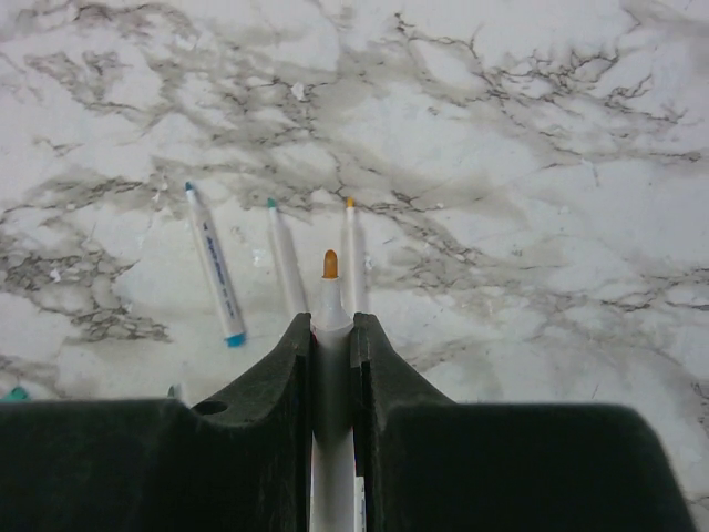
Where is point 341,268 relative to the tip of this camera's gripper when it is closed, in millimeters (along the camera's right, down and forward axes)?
(-3, -18, 135)

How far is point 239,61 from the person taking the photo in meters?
0.293

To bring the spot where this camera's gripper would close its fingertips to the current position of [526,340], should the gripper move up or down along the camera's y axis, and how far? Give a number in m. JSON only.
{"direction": "down", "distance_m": 0.028}

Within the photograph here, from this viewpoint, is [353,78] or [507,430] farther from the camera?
[353,78]

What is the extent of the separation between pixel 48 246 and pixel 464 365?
28.9 cm

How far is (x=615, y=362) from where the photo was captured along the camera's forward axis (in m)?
0.275

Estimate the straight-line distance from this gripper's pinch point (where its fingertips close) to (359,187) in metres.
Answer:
0.154

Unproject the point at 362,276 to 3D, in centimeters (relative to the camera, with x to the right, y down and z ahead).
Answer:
(0.4, 0.5, 28.3)

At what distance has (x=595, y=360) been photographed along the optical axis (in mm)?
275

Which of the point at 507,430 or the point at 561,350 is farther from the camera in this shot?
the point at 561,350

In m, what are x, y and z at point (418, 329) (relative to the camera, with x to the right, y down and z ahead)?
(0.040, 0.040, 0.281)

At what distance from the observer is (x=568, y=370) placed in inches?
10.85

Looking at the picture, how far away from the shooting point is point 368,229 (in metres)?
0.284

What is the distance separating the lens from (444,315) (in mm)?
280

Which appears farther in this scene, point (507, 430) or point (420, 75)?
point (420, 75)

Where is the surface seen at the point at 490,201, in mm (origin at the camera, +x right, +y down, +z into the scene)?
(87, -43, 282)

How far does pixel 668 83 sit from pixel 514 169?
0.115m

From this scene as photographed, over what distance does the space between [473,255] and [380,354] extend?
0.193 meters

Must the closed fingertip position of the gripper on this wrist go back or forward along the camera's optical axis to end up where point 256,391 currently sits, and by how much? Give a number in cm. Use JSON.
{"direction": "back", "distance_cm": 6.8}

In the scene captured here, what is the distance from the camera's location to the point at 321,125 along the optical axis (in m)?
0.289

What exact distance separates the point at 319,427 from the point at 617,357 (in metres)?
0.234

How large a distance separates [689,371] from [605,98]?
0.602 feet

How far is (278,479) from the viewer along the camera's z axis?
0.212ft

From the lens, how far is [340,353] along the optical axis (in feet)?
0.410

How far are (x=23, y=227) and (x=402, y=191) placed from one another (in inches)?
10.17
